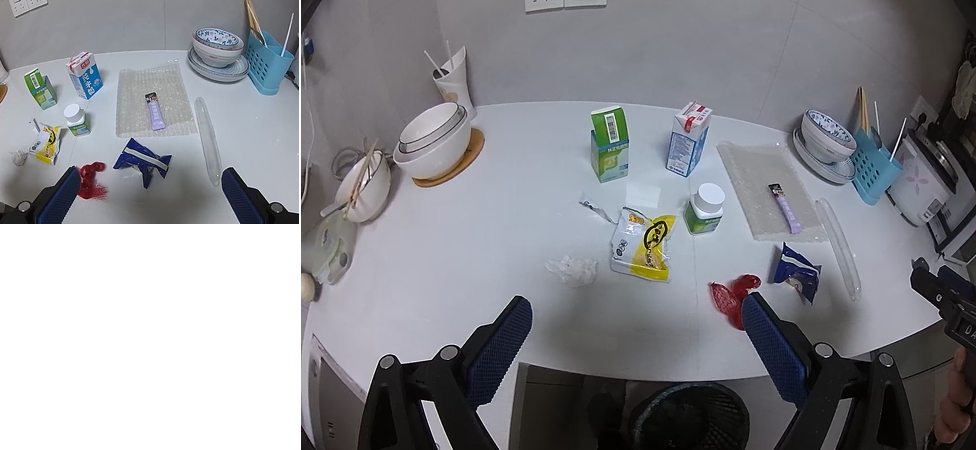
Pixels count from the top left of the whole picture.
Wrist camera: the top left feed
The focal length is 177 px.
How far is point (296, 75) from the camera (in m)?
0.42
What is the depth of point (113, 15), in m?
0.47
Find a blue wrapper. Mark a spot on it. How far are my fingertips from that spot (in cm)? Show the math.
Where the fingertips would meet: at (154, 170), depth ~ 12.9 cm
Blue wrapper: at (144, 162), depth ~ 29.9 cm
Forward = object depth - fingertip depth = 29.9 - 12.9 = 17.0 cm
Right of the fingertips ~ -1.5 cm
Down from the fingertips ~ 3.4 cm
Straight-line distance = sqrt(forward**2 + right**2 + down**2) = sqrt(17.0**2 + (-1.5)**2 + 3.4**2) = 17.4 cm
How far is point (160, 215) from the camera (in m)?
0.27
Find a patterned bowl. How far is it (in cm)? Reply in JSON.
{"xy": [217, 46], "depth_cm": 40.6}
